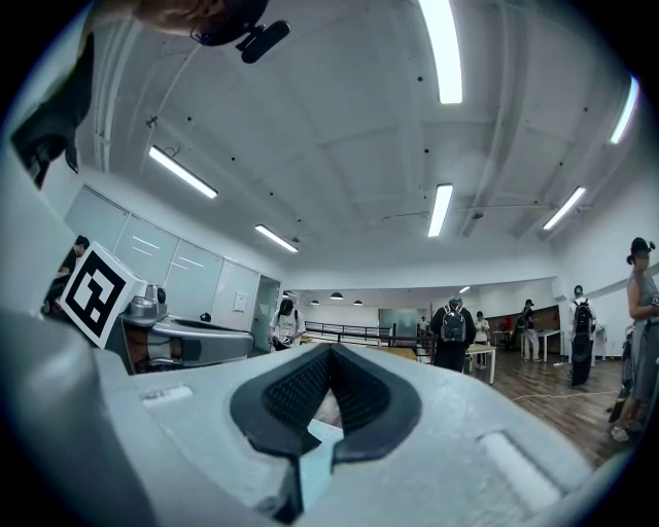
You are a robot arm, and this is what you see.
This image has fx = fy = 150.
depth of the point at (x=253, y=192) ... 2.93 m
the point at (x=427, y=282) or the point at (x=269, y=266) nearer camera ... the point at (x=427, y=282)
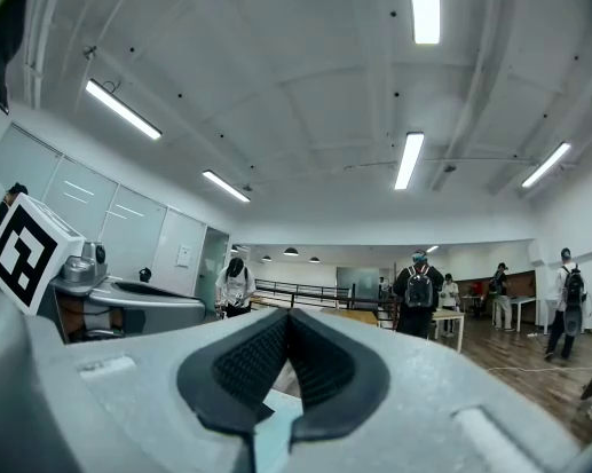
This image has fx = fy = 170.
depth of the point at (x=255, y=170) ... 3.79 m
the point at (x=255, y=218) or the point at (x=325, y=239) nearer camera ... the point at (x=325, y=239)
